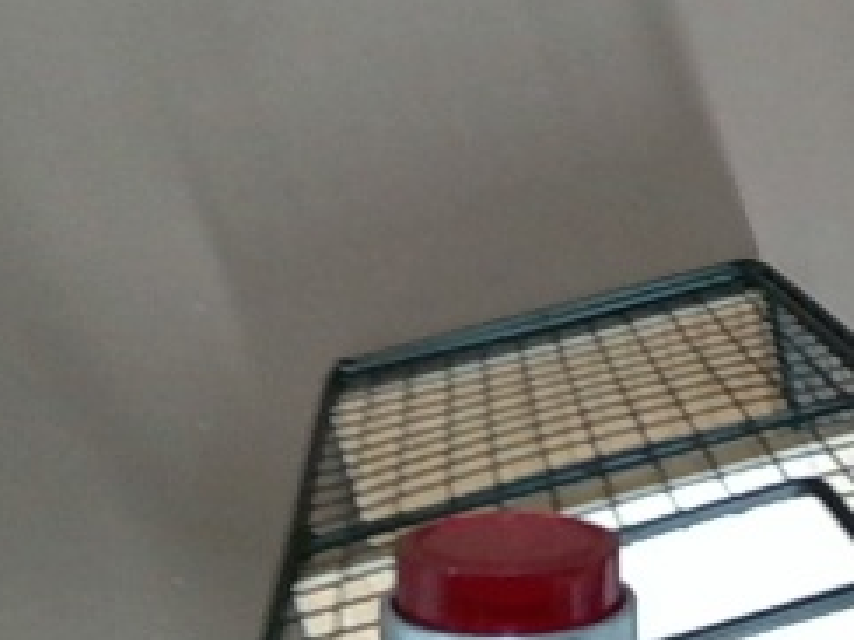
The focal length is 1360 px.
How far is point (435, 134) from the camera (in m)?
0.457
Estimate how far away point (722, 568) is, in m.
0.279
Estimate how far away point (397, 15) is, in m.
0.445
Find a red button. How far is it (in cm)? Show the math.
Pixel: (502, 571)
Edge pixels: (400, 573), (617, 573)
Span in pixels = 617 - 400 = 217 px
Actual span ≈ 2.2 cm
Distance = focal length · actual span / span in pixels = 1360 · 2.2 / 217 = 13.8 cm
